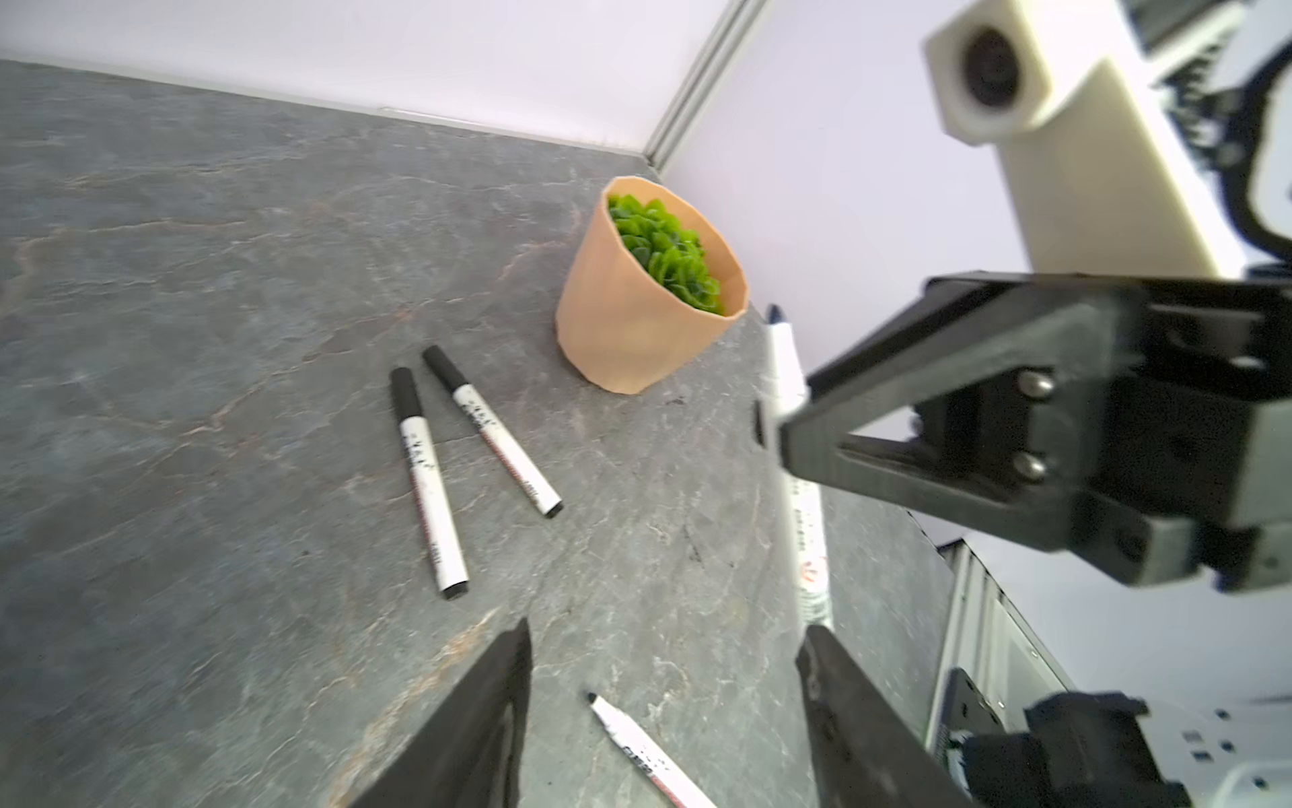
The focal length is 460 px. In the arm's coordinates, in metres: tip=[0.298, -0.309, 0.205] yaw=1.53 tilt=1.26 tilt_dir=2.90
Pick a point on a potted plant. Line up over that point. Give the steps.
Potted plant: pixel (643, 315)
Going straight down, the gripper lands at: (433, 763)
Offset right in the image ~ 0.046 m
Offset up in the image ~ 0.227 m
Image right, in the arm's axes = (cos(yaw), sin(yaw)) = (cos(1.53), sin(1.53)) = (0.041, 0.999)
Image up, in the arm's axes = (-sin(yaw), cos(yaw)) = (-0.999, 0.041)
Move = offset right * image right + offset up * image up = 0.046 * (0.041, 0.999) + 0.227 * (-0.999, 0.041) = (-0.225, 0.055) m
Goal = tip + move = (0.298, -0.309) + (-0.225, 0.055) = (0.073, -0.254) m
Distance to move = sqrt((-0.225)**2 + 0.055**2) = 0.232 m
Lined up already (within 0.02 m)? 0.232 >= 0.02, so no
